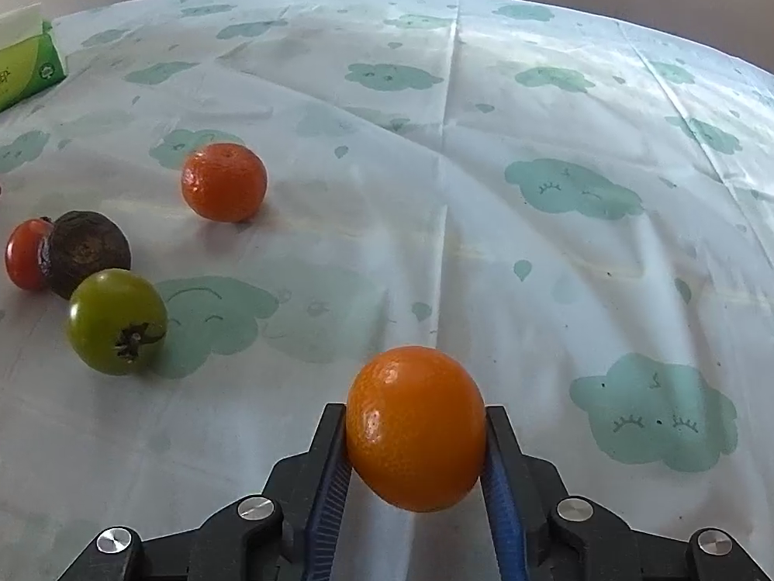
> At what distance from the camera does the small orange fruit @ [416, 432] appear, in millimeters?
99
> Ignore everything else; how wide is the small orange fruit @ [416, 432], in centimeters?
3.1
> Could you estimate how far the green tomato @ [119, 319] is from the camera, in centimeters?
12.9
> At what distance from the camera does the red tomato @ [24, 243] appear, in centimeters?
15.3
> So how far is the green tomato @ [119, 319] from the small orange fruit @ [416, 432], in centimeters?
9.9
